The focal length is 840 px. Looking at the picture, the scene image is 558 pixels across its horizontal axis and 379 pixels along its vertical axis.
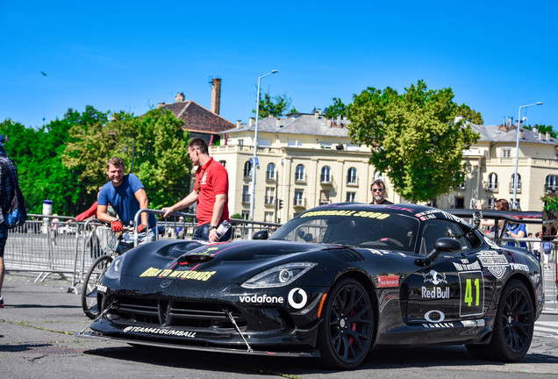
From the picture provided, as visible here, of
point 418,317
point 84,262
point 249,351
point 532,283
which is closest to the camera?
point 249,351

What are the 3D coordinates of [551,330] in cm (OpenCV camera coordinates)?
(361, 186, 1117)

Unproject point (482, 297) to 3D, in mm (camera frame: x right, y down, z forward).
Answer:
(1784, 952, 7410)

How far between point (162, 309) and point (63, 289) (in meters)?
8.20

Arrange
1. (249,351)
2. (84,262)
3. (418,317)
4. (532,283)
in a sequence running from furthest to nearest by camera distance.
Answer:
1. (84,262)
2. (532,283)
3. (418,317)
4. (249,351)

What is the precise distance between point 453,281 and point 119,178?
196 inches

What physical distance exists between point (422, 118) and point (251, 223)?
66.8 metres

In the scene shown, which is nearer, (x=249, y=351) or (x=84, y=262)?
(x=249, y=351)

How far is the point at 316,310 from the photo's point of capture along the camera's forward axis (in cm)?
575

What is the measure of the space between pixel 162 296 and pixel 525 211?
280 inches

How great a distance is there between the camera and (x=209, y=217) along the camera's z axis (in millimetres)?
9430

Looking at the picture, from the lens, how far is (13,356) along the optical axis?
19.3 ft

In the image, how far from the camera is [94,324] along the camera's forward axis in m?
6.30

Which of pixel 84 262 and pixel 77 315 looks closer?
pixel 77 315

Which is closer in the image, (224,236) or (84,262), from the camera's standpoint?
(224,236)

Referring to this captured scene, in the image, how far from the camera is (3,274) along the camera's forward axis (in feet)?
29.9

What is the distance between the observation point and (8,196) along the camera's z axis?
8992 mm

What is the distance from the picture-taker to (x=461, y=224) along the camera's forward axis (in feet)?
25.9

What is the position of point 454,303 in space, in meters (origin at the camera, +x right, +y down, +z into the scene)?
(1.47, 0.96, 7.08)

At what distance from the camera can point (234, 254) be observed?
20.2 ft

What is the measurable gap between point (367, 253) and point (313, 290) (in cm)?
83

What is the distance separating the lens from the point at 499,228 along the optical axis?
1334 centimetres

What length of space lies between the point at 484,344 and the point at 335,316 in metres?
2.22
